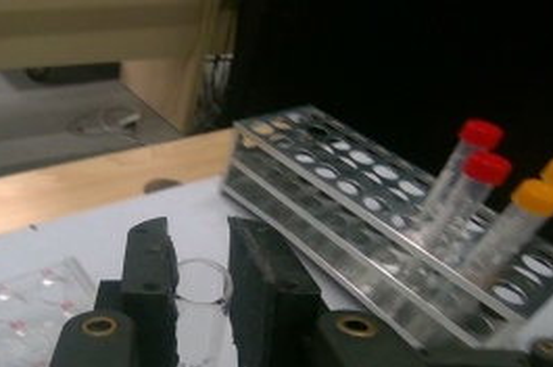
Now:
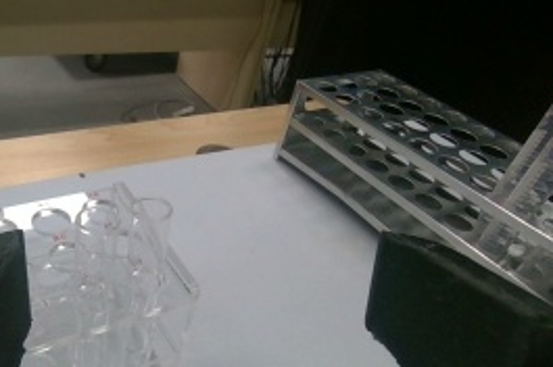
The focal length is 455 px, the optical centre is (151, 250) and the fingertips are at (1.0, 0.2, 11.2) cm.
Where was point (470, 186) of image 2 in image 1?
[390, 225]
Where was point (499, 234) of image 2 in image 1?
[420, 266]
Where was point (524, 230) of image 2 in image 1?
[435, 264]
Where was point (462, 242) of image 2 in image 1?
[387, 275]
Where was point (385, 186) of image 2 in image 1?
[318, 223]
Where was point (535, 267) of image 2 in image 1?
[451, 296]
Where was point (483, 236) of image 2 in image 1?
[407, 269]
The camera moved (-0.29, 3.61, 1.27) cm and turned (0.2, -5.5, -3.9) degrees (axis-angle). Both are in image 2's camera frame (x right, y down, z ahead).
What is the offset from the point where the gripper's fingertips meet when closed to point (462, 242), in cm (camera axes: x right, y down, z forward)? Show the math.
Same point in image 1: (387, 275)
Lens distortion: small
Corrected for the turn = (387, 275) rotated by (-0.2, 5.5, 3.9) degrees = (443, 297)
Parallax in y = 297 − 242 = 55 px
Pixels from centre = 297 − 250 = 47 px
Depth = (focal length × move down − pixels from centre × move ahead) ÷ parallax = (455 × 3.61 − 47 × 1.27) ÷ 55 = (1642.55 − 59.69) ÷ 55 = 1582.86 ÷ 55 = 28.8 cm
Right of the camera ≈ 19.9 cm
Down from the camera ≈ -0.5 cm
From the fingertips = (right, down, depth) − fingertips = (19.9, -0.5, 28.8) − (1.0, 0.2, 11.2) = (18.9, -0.7, 17.6) cm
Between the fingers? no
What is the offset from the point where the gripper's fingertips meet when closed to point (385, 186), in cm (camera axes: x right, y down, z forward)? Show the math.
Same point in image 1: (318, 223)
Lens distortion: small
Corrected for the turn = (318, 223) rotated by (-0.2, 5.5, 3.9) degrees = (371, 237)
Parallax in y = 237 − 186 = 51 px
Pixels from centre = 237 − 250 = -13 px
Depth = (focal length × move down − pixels from centre × move ahead) ÷ parallax = (455 × 3.61 − (-13) × 1.27) ÷ 51 = (1642.55 − (-16.51)) ÷ 51 = 1659.06 ÷ 51 = 32.5 cm
Right of the camera = (x − centre x) × depth ÷ focal length = (385 − 151) × 32.5 ÷ 455 = 16.7 cm
Down from the camera = (y − centre y) × depth ÷ focal length = (186 − 250) × 32.5 ÷ 455 = -4.6 cm
From the fingertips = (right, down, depth) − fingertips = (16.7, -4.6, 32.5) − (1.0, 0.2, 11.2) = (15.7, -4.8, 21.3) cm
Between the fingers? no
